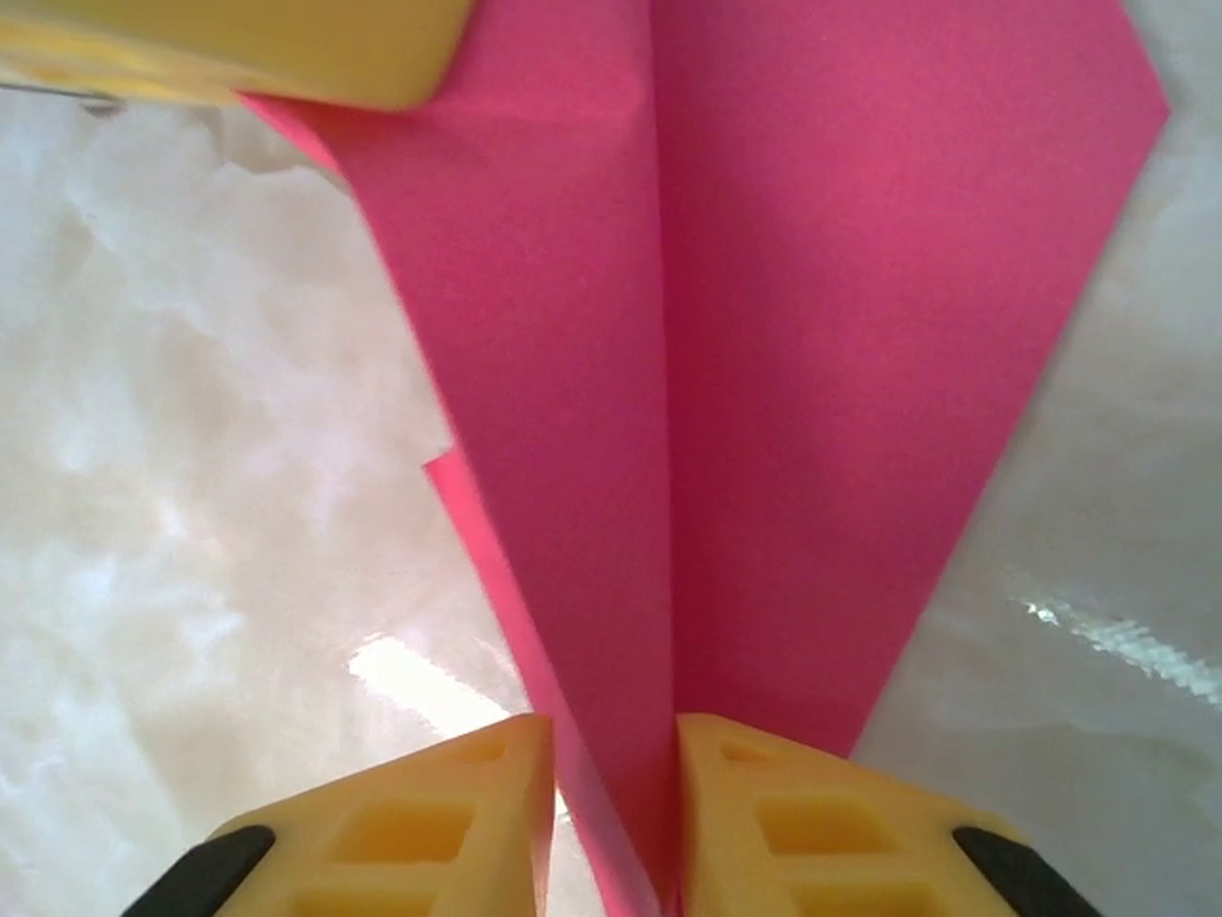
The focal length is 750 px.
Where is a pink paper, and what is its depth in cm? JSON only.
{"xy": [884, 182], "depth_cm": 9.4}
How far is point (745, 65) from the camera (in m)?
0.097
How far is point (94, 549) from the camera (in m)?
0.140
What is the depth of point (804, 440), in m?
0.097
